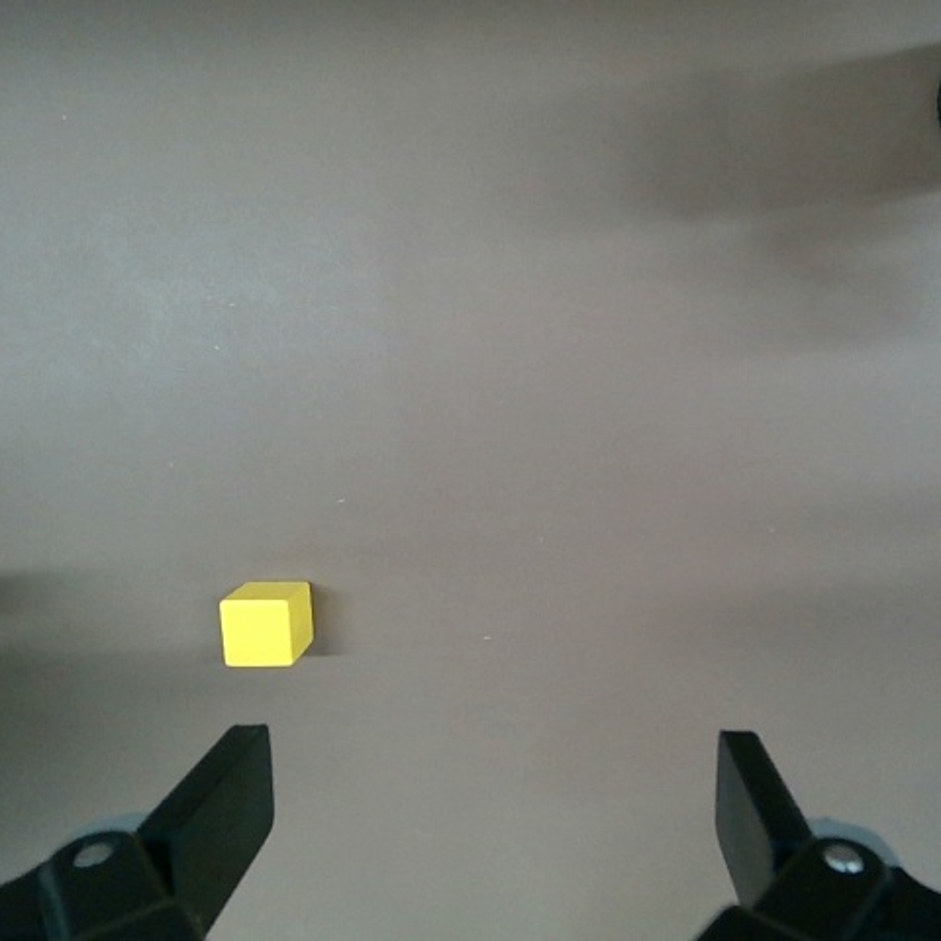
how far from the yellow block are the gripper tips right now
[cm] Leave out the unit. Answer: 41.4
